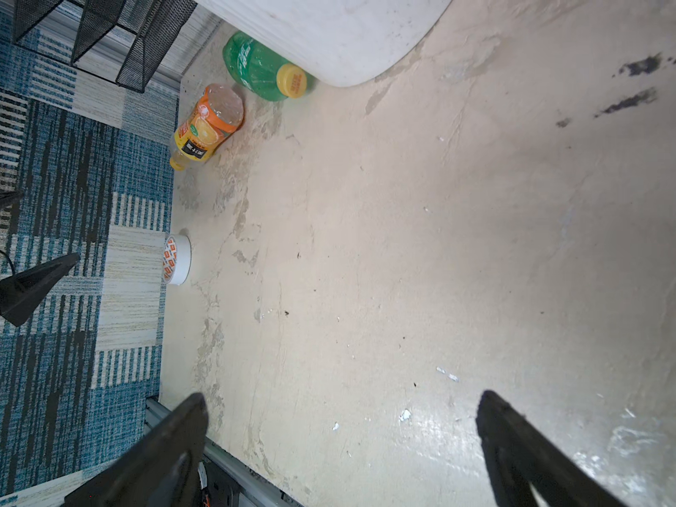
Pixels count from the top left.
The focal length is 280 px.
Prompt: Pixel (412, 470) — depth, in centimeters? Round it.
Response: 22

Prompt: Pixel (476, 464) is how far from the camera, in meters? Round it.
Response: 0.19

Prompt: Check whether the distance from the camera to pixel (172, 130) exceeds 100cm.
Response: no

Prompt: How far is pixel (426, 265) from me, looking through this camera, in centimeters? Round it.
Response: 22

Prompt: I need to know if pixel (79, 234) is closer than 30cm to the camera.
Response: no

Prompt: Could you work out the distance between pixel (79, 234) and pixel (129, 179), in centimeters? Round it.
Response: 15

